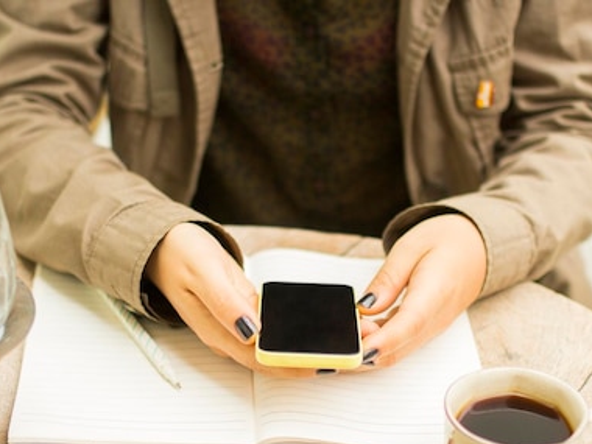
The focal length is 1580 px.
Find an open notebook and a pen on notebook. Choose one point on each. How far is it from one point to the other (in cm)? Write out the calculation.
Open notebook: pixel (218, 390), depth ~ 104.3 cm
Pen on notebook: pixel (142, 340), depth ~ 107.5 cm
Offset across the image ~ 6.3 cm
Depth offset = 107.5 - 104.3 = 3.2 cm
Straight-line distance = sqrt(offset across the image**2 + depth offset**2) = sqrt(6.3**2 + 3.2**2) = 7.1 cm
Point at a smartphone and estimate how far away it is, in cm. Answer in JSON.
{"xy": [309, 326], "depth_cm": 100.9}
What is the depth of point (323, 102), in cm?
137.2
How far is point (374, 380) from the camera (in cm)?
105.1
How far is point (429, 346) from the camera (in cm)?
109.1
